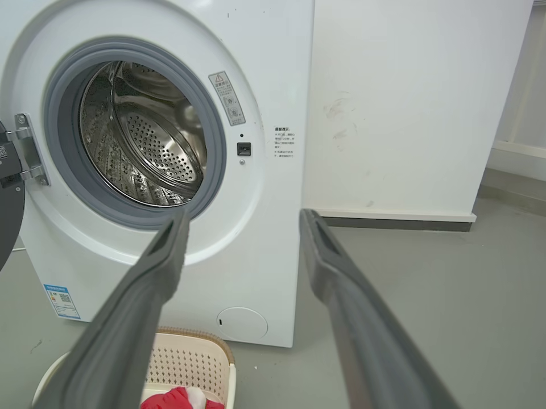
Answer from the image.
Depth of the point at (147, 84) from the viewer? I'd estimate 77.3 cm.
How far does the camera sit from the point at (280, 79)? Its depth is about 39.2 cm.
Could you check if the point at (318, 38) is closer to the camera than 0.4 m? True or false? False.
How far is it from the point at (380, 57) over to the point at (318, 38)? Looks like 19.8 cm.
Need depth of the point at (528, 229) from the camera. Roughly 117.1 cm from the viewpoint.
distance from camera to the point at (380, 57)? I'd say 89.1 cm.
